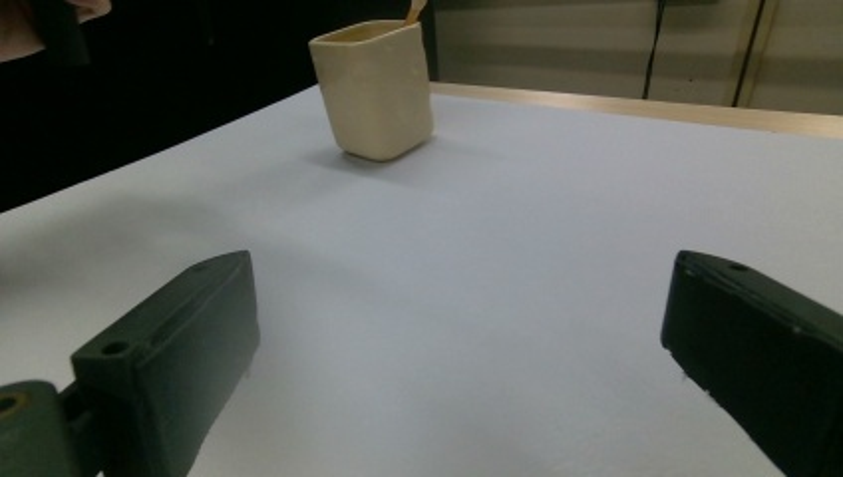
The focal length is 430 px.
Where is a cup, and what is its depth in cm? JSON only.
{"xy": [370, 62], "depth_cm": 35.3}
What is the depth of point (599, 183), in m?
0.32
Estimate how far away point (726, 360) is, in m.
0.07
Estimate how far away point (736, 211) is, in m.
0.27
